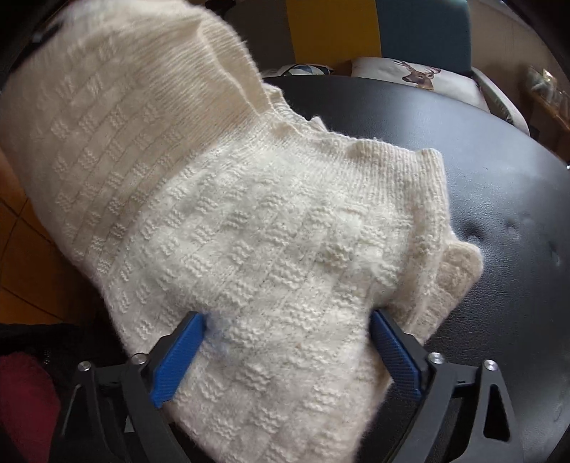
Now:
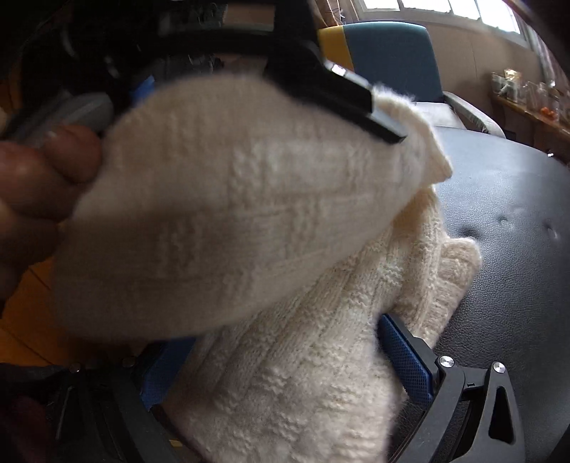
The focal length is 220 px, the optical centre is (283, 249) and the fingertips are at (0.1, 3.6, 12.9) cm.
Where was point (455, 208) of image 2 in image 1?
[464, 199]
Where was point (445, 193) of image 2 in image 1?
[457, 178]
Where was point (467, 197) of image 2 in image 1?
[479, 190]
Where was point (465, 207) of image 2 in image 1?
[475, 200]
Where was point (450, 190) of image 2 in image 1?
[462, 176]
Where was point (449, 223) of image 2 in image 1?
[455, 215]
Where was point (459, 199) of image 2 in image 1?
[470, 190]
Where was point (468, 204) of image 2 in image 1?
[478, 198]
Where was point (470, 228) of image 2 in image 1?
[476, 226]
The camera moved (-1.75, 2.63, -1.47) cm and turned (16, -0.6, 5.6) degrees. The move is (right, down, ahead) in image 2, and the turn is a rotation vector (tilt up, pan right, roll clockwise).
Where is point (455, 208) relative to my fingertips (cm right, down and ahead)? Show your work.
Same point in image 1: (464, 199)
Lens distortion: too large to triangulate
Depth ≈ 17.2 cm
Right of the camera ≈ 17.7 cm
Down from the camera ≈ -4.2 cm
From the fingertips = (right, down, depth) - fingertips = (17.7, -4.2, 17.2) - (0.1, 3.6, 12.9) = (17.6, -7.8, 4.3) cm
Would the fingertips close on that exact spot? no
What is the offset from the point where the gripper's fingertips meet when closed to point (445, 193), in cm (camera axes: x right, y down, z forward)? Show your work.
Same point in image 1: (457, 178)
Lens distortion: too large to triangulate
Depth ≈ 19.0 cm
Right of the camera ≈ 18.1 cm
Down from the camera ≈ -6.3 cm
From the fingertips = (right, down, depth) - fingertips = (18.1, -6.3, 19.0) - (0.1, 3.6, 12.9) = (18.0, -9.9, 6.1) cm
Would the fingertips close on that exact spot? no
